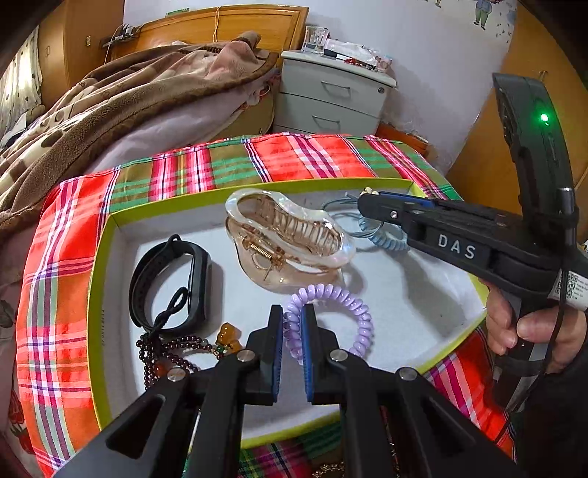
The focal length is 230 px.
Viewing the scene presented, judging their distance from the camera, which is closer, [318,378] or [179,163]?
[318,378]

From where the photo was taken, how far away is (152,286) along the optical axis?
13.1 cm

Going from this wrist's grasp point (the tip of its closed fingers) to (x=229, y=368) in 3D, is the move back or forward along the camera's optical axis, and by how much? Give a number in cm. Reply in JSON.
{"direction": "back", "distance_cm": 6.1}

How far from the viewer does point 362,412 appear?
0.05 meters

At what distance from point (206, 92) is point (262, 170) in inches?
14.29

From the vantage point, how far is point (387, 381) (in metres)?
0.06

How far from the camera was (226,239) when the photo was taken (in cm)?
16.2

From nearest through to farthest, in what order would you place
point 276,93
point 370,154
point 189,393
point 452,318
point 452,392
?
1. point 189,393
2. point 452,392
3. point 452,318
4. point 370,154
5. point 276,93

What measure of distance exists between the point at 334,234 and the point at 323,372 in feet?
0.27

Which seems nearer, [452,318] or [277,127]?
[452,318]

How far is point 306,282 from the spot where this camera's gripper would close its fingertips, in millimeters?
22

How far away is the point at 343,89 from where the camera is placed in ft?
2.01

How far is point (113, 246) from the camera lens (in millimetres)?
125

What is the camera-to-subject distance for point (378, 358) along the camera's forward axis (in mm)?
128

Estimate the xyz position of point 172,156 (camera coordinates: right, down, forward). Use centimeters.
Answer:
(-13.4, -10.9, 21.3)

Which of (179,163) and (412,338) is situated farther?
(179,163)

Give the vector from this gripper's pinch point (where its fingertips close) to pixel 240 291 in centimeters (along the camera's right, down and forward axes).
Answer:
(-3.2, -1.0, 1.1)

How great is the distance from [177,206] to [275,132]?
0.79 meters

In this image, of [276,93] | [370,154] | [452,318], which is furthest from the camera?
[276,93]

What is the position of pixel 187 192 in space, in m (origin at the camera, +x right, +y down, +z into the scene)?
(-0.093, -0.055, 0.184)

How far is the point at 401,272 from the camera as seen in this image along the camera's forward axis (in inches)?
6.73

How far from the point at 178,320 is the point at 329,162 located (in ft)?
0.72

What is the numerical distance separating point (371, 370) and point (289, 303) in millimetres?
74

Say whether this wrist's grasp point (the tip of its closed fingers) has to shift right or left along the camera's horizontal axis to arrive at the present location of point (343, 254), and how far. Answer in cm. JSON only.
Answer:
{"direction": "right", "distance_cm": 3.0}

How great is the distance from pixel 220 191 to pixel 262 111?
27.92 inches

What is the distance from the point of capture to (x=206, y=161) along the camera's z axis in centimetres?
21.2

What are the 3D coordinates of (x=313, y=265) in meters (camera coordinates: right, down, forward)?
(0.013, 0.007, 0.127)
